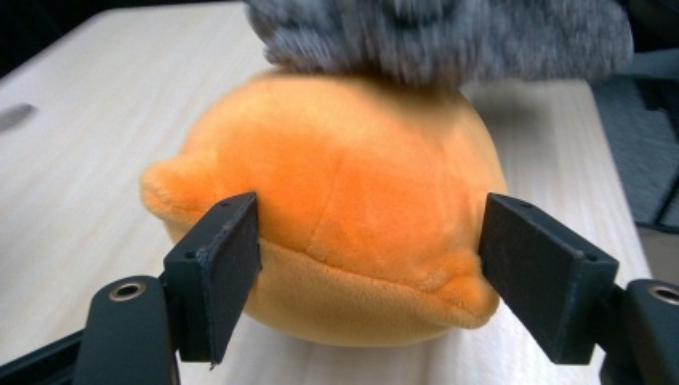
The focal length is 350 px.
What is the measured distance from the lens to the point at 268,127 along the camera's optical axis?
0.089 m

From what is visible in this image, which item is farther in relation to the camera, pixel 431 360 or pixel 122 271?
pixel 122 271

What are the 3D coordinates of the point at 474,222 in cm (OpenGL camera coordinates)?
(3.6, -0.8, -9.3)

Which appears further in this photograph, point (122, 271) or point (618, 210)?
point (122, 271)

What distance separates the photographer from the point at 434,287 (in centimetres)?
8.6

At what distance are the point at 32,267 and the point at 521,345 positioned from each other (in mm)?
281

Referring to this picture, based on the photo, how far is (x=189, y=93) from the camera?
1.059ft

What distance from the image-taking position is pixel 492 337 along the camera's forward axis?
6.01 inches

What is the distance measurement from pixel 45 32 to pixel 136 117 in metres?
1.371

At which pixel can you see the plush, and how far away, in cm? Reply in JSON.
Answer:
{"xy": [345, 199], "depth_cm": 8.5}

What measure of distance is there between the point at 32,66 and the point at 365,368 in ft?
1.724

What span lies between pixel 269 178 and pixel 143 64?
374 mm

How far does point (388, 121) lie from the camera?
10.2 cm

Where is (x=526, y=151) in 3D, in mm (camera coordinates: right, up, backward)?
(118, 26, -219)

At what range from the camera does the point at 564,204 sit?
0.191m

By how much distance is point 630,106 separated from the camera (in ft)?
3.710

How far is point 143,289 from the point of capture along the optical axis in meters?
0.061

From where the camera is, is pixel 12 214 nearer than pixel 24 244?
No
